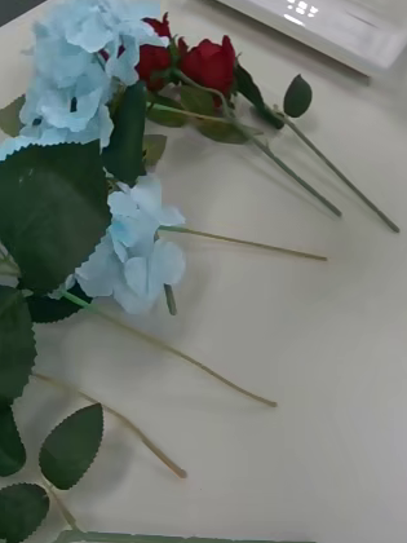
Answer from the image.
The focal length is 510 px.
Between pixel (271, 354) and pixel (21, 260), the nearer to the camera turns out to be pixel (21, 260).
Measured from the camera, pixel (295, 479) is 0.379 metres away.
In this image, the depth of pixel (288, 264) is roughly 0.492 metres.
The distance separating pixel (242, 446) and pixel (388, 298) is roughly 0.218 metres.
The camera sees pixel (242, 446) at a depth of 0.383 metres.
Pixel (173, 30) sits deeper in the scene than pixel (388, 298), by 0.175 metres.
